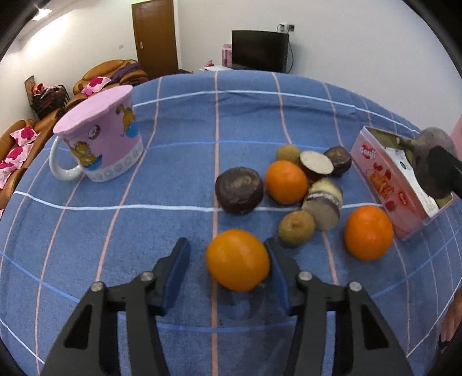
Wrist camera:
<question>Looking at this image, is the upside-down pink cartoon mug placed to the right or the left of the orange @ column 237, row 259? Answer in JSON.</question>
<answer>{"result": "left"}</answer>
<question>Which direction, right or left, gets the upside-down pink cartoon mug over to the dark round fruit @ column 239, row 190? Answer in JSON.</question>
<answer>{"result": "right"}</answer>
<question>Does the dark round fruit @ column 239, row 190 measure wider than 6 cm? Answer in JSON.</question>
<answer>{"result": false}</answer>
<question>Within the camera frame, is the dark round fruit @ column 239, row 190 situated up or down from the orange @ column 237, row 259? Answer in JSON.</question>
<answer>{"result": "up"}</answer>
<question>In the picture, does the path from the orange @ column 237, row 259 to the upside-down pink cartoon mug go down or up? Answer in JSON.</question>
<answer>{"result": "up"}</answer>
